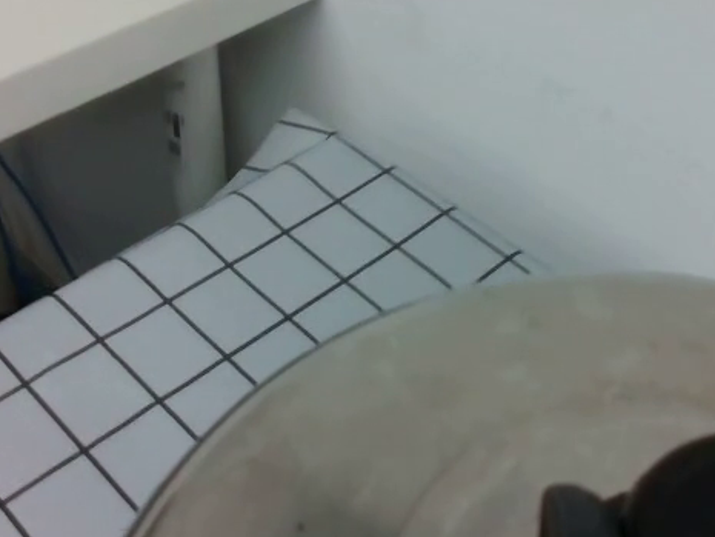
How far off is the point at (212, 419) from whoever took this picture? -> Approximately 43.1 cm.
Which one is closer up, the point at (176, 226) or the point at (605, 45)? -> Going with the point at (605, 45).
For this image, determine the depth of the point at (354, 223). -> Estimated at 52.9 cm.
